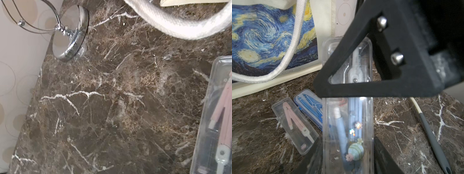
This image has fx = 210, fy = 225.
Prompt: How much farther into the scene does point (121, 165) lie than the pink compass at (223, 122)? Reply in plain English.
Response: Subtracting the depth of the pink compass at (223, 122) from that of point (121, 165) gives 10.0 cm.

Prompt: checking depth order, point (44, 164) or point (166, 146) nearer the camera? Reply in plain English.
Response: Of point (44, 164) and point (166, 146), the one in front from the camera's view is point (166, 146).

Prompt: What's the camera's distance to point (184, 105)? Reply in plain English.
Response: Looking through the camera, point (184, 105) is about 27.5 cm away.

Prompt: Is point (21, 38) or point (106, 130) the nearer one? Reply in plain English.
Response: Of the two, point (21, 38) and point (106, 130), the one nearest the camera is point (106, 130).

